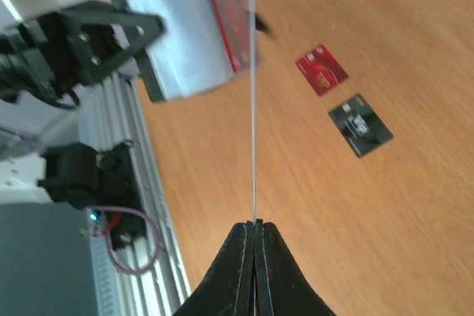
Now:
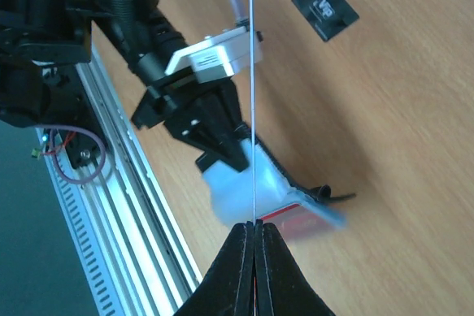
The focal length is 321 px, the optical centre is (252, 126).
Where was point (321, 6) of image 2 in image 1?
[356, 122]
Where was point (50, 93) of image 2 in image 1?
[104, 175]
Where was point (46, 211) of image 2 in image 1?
[82, 289]
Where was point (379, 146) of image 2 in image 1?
[411, 275]
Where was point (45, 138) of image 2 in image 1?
[94, 217]
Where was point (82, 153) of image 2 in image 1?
[123, 236]
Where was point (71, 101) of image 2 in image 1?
[121, 186]
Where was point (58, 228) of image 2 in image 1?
[89, 309]
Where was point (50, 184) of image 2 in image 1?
[89, 262]
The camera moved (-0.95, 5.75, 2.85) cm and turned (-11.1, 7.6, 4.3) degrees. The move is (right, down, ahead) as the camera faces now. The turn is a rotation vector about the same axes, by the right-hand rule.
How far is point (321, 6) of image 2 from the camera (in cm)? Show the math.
Match in image 1: (356, 122)
Lens distortion: small
Corrected for the turn = (356, 122) rotated by (11.1, -7.6, -4.3) degrees = (309, 54)
Parallax in y = 54 - 6 = 48 px
Pixels from centre = 54 - 126 = -72 px
Depth = (focal length * move down - pixels from centre * move ahead) / parallax = (321 * 5.75 - (-72) * 2.85) / 48 = (1845.75 - (-205.2)) / 48 = 2050.95 / 48 = 42.7 cm
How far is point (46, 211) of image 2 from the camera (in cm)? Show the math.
Match in image 1: (82, 289)
Lens distortion: small
Corrected for the turn = (82, 289) rotated by (11.1, -7.6, -4.3) degrees = (51, 240)
Parallax in y = 240 - 211 = 29 px
Pixels from centre = 240 - 126 = 114 px
Depth = (focal length * move down - pixels from centre * move ahead) / parallax = (321 * 5.75 - 114 * 2.85) / 29 = (1845.75 - 324.9) / 29 = 1520.85 / 29 = 52.4 cm
